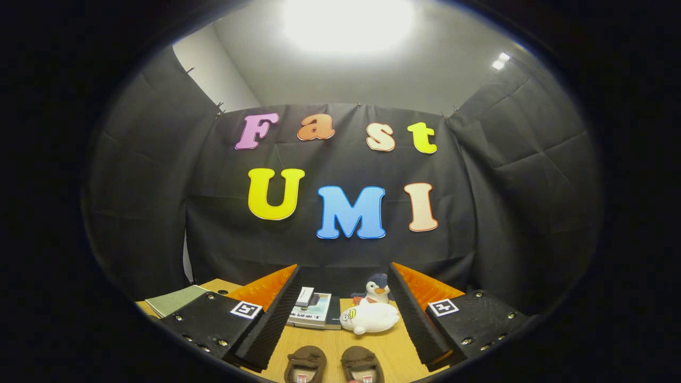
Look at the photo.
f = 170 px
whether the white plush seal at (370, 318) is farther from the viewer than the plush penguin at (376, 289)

no

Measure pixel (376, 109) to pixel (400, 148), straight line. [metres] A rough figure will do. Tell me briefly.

Roughly 0.35 m in a straight line.

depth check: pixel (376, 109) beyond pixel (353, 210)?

yes

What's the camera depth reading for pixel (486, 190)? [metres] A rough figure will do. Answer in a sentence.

It's roughly 0.64 m from the lens.

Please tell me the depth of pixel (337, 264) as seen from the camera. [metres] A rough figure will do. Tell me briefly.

Depth: 0.74 m.

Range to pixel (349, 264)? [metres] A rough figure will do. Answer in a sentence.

It's about 0.74 m away.

